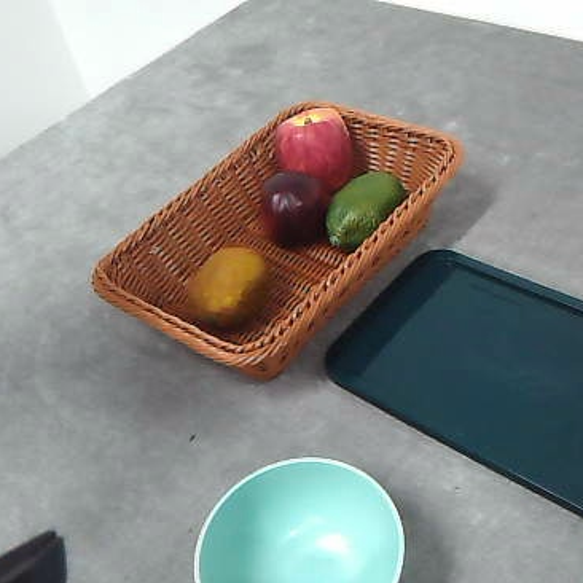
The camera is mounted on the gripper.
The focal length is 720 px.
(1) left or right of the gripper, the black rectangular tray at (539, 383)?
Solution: Right
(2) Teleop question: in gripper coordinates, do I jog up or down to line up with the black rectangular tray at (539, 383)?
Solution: Down
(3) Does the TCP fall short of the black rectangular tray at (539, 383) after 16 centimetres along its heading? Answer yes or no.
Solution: Yes
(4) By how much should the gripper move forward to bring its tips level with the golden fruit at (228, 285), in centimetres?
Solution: 43.5 centimetres
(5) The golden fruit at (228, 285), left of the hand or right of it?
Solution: Left
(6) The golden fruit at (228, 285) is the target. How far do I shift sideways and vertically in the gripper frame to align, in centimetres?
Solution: 7.6 centimetres left, 6.0 centimetres down
